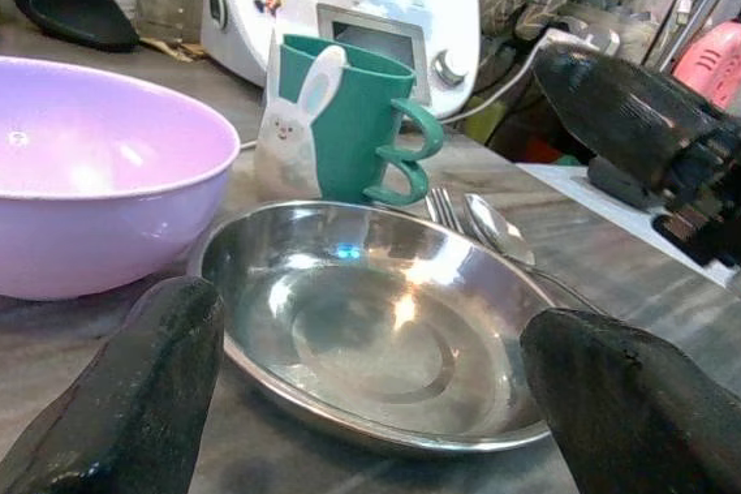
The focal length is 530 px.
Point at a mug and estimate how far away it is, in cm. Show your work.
Location: (336, 95)
Edge pixels: (264, 114), (443, 139)
Span in the image = sqrt((443 - 264)^2 + (139 - 114)^2) = 181 px
Real span ≈ 9.7 cm
Distance from the camera = focal length * real span / span in the image = 530 * 9.7 / 181 = 28.4 cm
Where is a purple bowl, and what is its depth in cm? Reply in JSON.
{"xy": [70, 179], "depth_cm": 24.2}
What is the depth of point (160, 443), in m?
0.068
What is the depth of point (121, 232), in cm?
16.9
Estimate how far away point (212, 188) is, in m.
0.187
